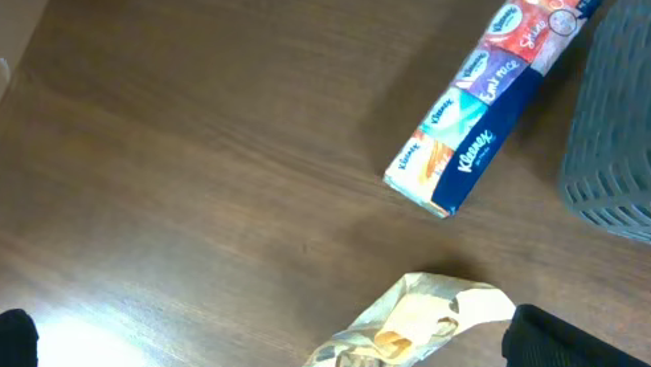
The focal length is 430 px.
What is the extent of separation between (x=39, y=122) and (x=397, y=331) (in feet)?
1.619

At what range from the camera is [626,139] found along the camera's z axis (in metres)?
0.295

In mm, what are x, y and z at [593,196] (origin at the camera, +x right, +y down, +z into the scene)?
(207, 10, 350)

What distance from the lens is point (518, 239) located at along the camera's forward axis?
1.459 feet

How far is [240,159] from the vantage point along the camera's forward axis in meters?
0.483

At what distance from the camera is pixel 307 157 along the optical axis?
0.477m

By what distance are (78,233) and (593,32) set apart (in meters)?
0.617

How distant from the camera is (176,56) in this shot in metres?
0.515

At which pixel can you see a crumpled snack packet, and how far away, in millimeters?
(402, 339), 377 millimeters

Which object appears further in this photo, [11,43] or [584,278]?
[11,43]

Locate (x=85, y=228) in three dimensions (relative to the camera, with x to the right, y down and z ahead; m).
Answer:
(-0.284, 0.053, 0.485)

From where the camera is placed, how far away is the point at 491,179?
18.01 inches

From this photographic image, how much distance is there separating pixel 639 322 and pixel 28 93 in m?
0.730

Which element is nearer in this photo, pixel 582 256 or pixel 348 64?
pixel 582 256

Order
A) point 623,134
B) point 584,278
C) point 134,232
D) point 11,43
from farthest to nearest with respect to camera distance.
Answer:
point 11,43 → point 134,232 → point 584,278 → point 623,134

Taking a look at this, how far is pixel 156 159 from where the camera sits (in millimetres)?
492

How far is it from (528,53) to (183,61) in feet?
1.237

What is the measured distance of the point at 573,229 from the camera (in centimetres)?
44.2
